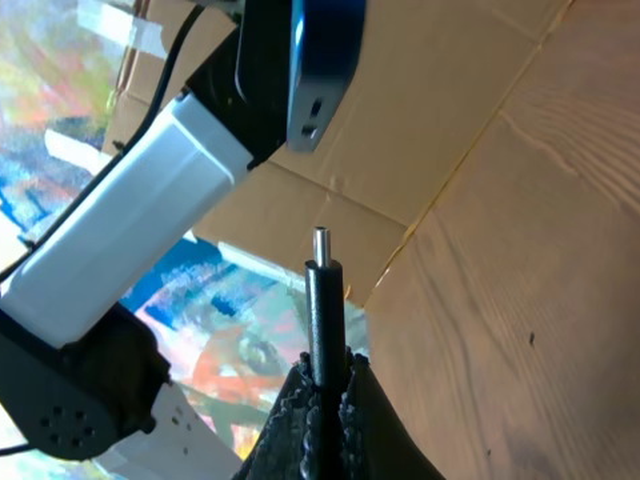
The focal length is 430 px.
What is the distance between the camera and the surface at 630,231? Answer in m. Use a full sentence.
The camera sees the surface at 630,231 at a depth of 0.387 m.
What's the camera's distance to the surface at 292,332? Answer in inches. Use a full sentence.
The camera is separated from the surface at 292,332 by 39.5 in.
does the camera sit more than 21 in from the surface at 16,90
Yes
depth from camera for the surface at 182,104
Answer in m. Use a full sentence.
From the viewpoint of this photo, the surface at 182,104 is 0.222 m away.
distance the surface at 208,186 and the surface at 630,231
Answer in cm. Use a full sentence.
In the real scene, the surface at 208,186 and the surface at 630,231 are separated by 37.1 cm, point to point.
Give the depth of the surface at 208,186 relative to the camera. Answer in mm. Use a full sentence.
The surface at 208,186 lies at roughly 238 mm from the camera.
